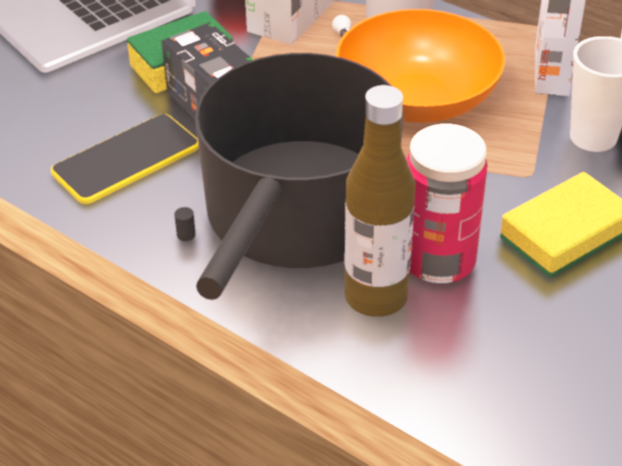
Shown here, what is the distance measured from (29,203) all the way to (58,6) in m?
0.353

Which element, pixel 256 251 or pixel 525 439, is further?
pixel 256 251

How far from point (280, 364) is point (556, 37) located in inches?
36.89

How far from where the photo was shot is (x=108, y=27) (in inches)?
57.60

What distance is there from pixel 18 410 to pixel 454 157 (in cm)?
55.6

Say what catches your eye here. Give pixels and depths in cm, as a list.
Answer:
- cup [603,91]: 123.8 cm
- jar [446,202]: 108.1 cm
- bulb [341,25]: 144.8 cm

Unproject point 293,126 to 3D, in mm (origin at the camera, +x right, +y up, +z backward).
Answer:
(-18, 114, -1298)

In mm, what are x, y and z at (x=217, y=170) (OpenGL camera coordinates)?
(-87, 58, -1133)

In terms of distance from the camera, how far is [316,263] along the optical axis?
1172 mm

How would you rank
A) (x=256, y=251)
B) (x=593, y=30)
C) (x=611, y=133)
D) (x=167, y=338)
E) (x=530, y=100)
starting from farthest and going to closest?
(x=593, y=30) → (x=530, y=100) → (x=611, y=133) → (x=256, y=251) → (x=167, y=338)

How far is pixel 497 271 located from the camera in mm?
1171

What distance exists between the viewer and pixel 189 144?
1.303 meters

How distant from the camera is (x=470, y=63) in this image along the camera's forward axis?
138.7 centimetres

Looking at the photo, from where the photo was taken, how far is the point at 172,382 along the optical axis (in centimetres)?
49.0

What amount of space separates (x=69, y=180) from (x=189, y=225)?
156 millimetres

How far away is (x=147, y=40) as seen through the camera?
139.3 cm

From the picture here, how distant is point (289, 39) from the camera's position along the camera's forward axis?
1.446 m

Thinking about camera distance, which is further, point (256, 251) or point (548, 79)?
point (548, 79)
